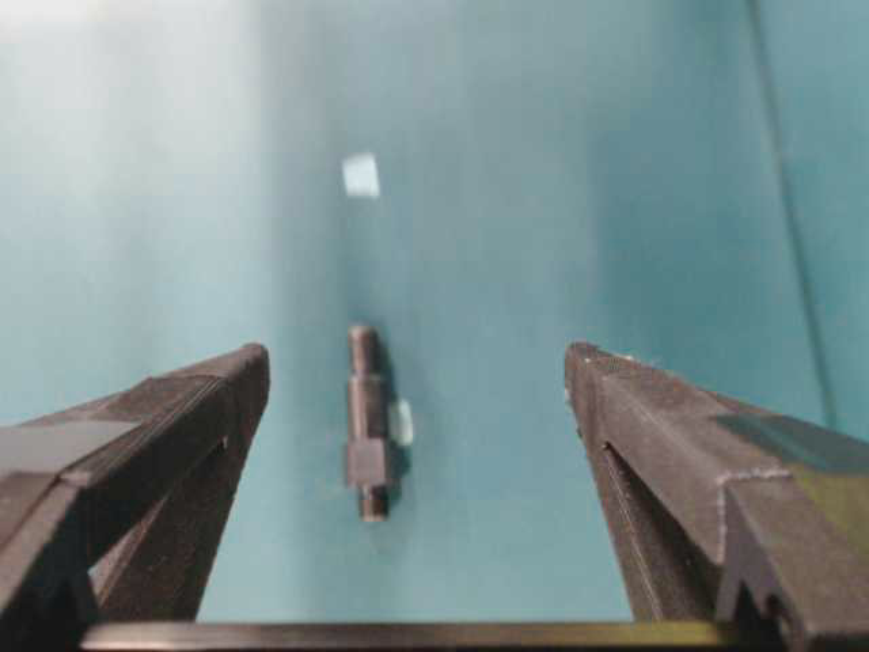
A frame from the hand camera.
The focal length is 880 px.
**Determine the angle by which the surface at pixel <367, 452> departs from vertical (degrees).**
80 deg.

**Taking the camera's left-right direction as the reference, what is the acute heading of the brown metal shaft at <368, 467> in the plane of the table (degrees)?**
89 deg.

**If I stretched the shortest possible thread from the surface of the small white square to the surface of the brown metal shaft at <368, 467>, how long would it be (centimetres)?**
5 cm.

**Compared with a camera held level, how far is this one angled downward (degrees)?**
81 deg.

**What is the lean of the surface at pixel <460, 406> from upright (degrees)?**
90 deg.

